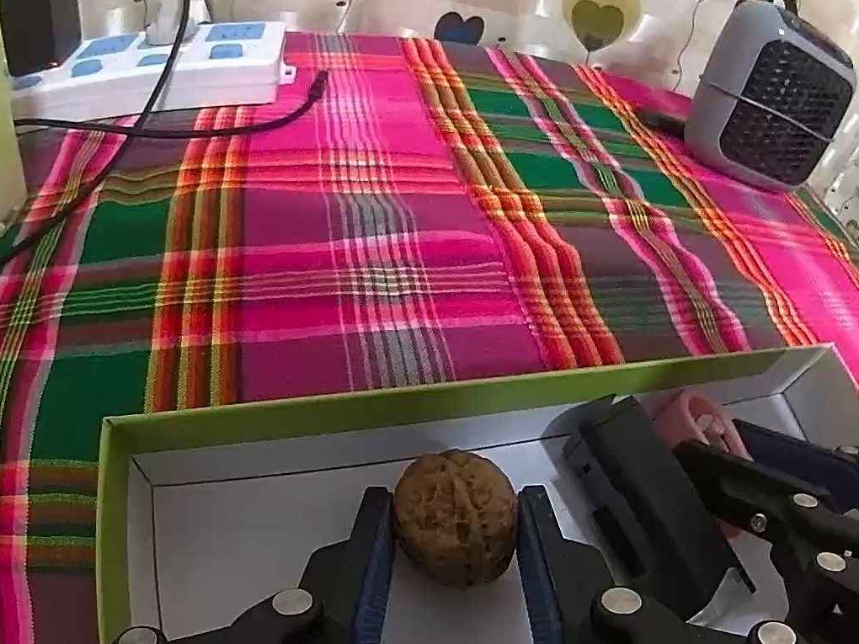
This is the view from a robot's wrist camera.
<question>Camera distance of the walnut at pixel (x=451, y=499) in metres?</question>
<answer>Somewhere near 0.108 meters.</answer>
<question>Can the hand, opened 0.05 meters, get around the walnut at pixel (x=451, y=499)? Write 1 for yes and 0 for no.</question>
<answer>1</answer>
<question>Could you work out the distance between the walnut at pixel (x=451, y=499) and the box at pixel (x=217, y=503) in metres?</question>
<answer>Straight line: 0.061 meters.</answer>
